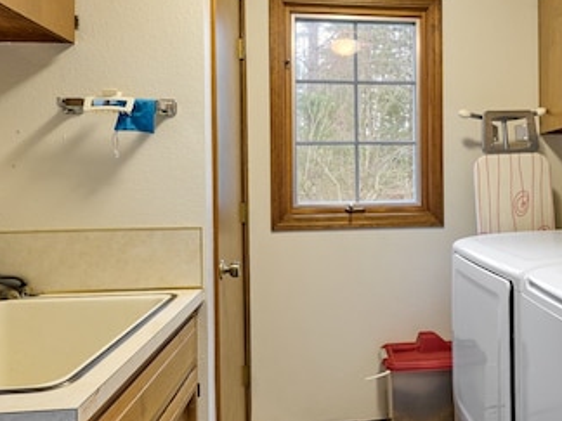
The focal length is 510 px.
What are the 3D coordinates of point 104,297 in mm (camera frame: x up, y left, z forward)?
(-243, 477, 1553)

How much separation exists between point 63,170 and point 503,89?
1.90m

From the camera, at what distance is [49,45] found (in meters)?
1.60

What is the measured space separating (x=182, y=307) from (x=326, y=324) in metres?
1.15

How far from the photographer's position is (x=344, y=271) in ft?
7.86

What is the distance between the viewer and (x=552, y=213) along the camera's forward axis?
2.19 meters

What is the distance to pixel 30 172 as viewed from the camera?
5.33ft

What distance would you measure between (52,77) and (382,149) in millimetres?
1413

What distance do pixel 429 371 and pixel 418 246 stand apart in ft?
1.88

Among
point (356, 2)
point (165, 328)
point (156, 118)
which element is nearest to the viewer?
point (165, 328)

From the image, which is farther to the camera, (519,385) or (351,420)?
(351,420)

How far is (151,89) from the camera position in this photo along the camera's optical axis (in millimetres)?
1582

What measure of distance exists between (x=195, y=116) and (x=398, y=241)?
1221mm

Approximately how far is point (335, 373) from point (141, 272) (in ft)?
3.99

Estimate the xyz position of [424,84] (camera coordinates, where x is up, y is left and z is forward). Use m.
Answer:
(0.61, -0.70, 2.35)

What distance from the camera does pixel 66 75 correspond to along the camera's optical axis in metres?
1.60

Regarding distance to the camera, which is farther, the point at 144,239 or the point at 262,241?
the point at 262,241

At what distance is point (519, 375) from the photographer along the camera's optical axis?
1328 millimetres

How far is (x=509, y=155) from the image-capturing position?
2220mm

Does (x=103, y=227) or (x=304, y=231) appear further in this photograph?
(x=304, y=231)

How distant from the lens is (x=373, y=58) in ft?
7.92

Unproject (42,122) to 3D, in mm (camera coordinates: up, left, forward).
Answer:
(258, 667, 1611)

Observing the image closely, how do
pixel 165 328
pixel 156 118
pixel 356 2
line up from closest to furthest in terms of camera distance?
pixel 165 328 → pixel 156 118 → pixel 356 2
